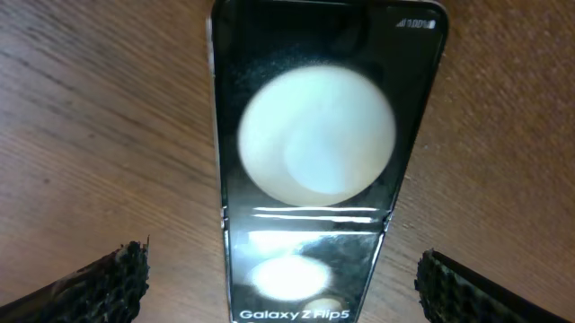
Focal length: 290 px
camera to the phone distance pls
Round it.
10 cm.
Which one, up or down in the camera frame, makes the tool point straight at the phone?
Direction: up.
